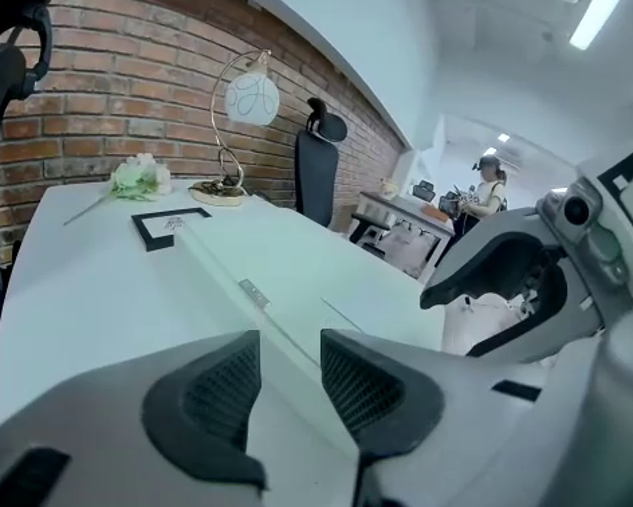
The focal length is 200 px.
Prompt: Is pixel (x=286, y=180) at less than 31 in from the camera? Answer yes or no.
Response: No

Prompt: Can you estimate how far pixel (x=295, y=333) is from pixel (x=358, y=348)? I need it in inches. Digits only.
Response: 3.5

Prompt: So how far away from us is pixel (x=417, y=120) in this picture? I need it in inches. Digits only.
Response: 80.4

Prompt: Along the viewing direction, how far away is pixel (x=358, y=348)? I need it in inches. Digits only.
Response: 3.3

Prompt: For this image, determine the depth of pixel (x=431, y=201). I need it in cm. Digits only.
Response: 382.6

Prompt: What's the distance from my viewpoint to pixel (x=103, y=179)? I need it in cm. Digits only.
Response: 37.3

